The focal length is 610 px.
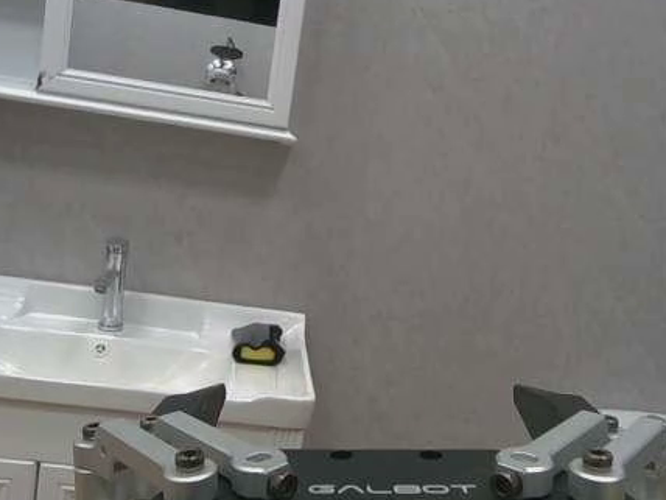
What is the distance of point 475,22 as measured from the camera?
1260 millimetres

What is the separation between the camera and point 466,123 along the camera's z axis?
1287 mm

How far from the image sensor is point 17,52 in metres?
1.197

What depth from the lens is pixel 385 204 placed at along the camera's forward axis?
1299mm

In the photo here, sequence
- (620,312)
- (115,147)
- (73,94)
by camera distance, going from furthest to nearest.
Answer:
(620,312) → (115,147) → (73,94)

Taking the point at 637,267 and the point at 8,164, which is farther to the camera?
the point at 637,267

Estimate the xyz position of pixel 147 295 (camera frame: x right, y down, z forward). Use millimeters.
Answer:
(-387, 94, 1272)

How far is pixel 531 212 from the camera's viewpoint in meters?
1.321

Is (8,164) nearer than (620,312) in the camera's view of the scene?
Yes

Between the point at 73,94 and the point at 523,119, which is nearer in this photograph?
the point at 73,94

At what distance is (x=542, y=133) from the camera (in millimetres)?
1300

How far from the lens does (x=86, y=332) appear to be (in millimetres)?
1219

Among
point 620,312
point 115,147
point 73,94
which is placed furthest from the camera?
point 620,312

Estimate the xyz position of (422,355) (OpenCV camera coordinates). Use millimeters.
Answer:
(199, 235, 1348)

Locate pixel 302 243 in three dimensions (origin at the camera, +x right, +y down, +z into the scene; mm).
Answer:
(-64, -13, 1299)

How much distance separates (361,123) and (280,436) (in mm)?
681

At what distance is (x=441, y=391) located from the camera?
1361 mm

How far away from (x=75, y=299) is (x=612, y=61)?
1.236 meters

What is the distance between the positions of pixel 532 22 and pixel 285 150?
583 mm

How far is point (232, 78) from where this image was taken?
1.207m

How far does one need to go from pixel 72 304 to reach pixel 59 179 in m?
0.256

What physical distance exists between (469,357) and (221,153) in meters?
0.698

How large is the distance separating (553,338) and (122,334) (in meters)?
0.931
